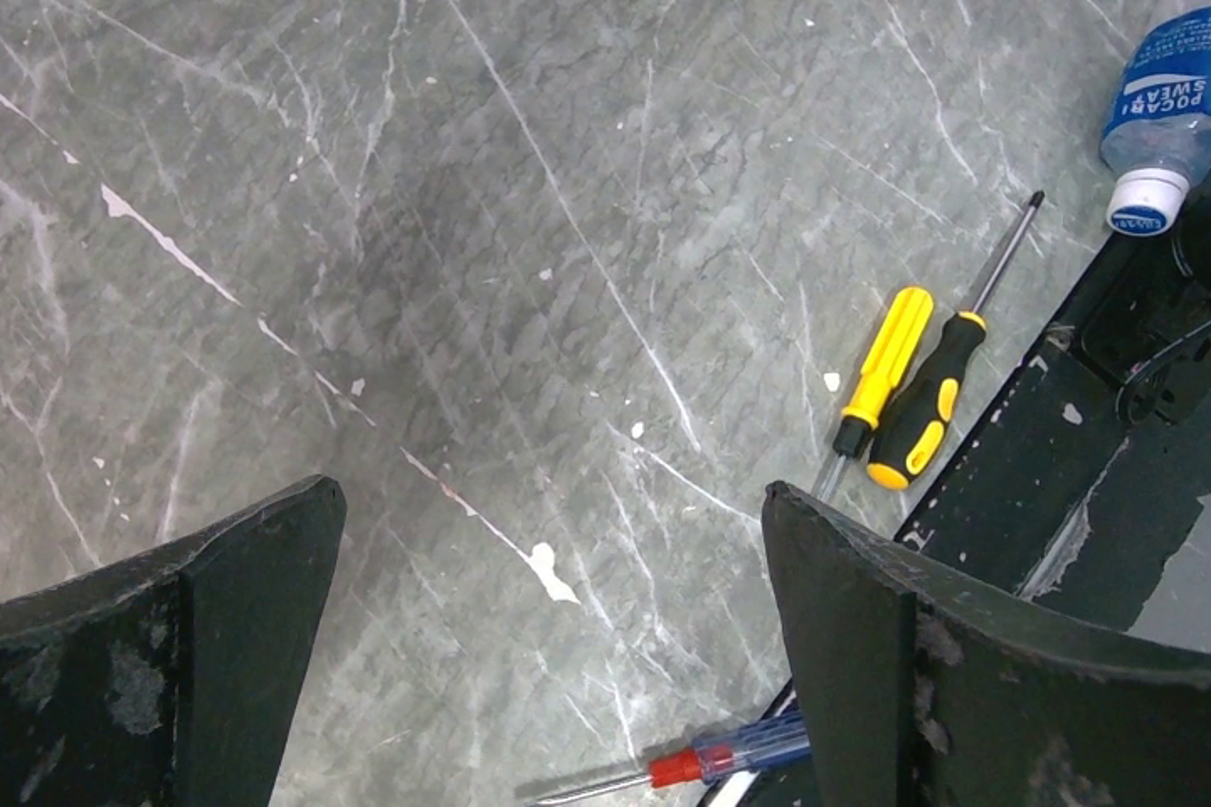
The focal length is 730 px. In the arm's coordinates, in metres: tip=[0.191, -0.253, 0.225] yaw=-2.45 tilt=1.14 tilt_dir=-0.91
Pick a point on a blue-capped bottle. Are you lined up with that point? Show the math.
Blue-capped bottle: pixel (1208, 59)
Spot straight below the gripper: (535, 553)
Gap right in the picture ≈ 0.334 m
Gap up in the picture ≈ 0.250 m
Picture right, in the arm's axes = (cos(yaw), sin(yaw)) = (cos(-2.45), sin(-2.45)) = (-0.770, -0.638)
Picture up, in the arm's axes = (-sin(yaw), cos(yaw)) = (0.638, -0.770)
Move = gap right × picture right + gap up × picture up = 0.334 × (-0.770, -0.638) + 0.250 × (0.638, -0.770) = (-0.098, -0.406) m
Target = tip + move = (0.191, -0.253) + (-0.098, -0.406) = (0.093, -0.659) m
Length of the move = √((-0.098)² + (-0.406)²) = 0.418 m
Lined up (within 0.02 m)? 0.418 ≥ 0.02, so no
